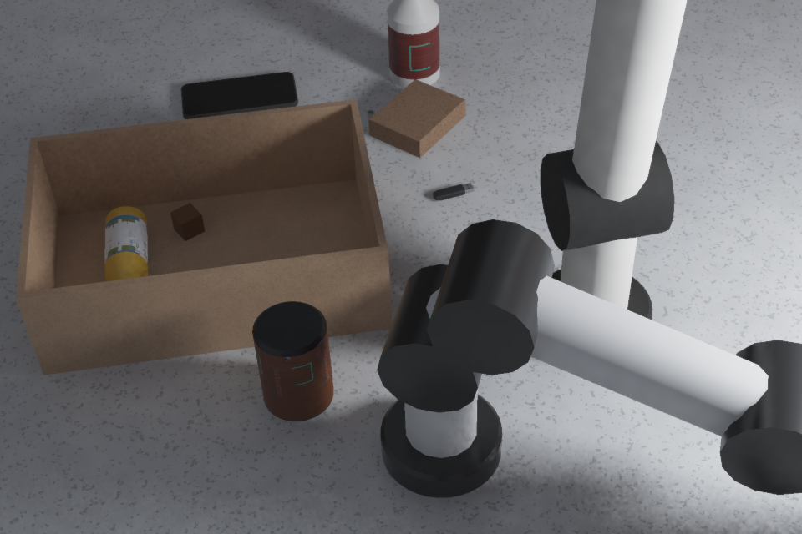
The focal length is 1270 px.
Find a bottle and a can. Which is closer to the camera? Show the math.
Bottle: pixel (125, 244), depth ≈ 143.0 cm
Can: pixel (293, 360), depth ≈ 123.6 cm
Depths: 123.6 < 143.0
Closer: can
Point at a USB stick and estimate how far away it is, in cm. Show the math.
Pixel: (453, 192)
Opposite edges: (434, 196), (473, 186)
Size in pixels = sqrt((473 - 434)^2 + (196 - 186)^2) = 40 px
Real size ≈ 5.0 cm
Distance = focal length * real size / size in pixels = 1270 * 5.0 / 40 = 158.8 cm
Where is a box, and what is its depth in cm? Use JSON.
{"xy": [417, 118], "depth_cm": 161.1}
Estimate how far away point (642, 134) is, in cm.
114.0
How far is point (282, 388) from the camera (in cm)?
126.6
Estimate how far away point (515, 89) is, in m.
1.692
